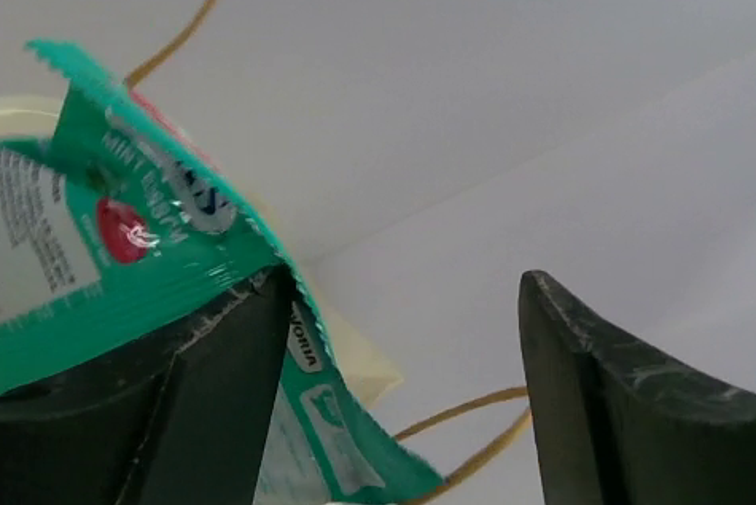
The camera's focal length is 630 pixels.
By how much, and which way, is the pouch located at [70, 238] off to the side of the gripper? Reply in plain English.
Maybe 0.083 m to the left.

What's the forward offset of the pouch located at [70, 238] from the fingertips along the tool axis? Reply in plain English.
About 0.010 m, forward only.

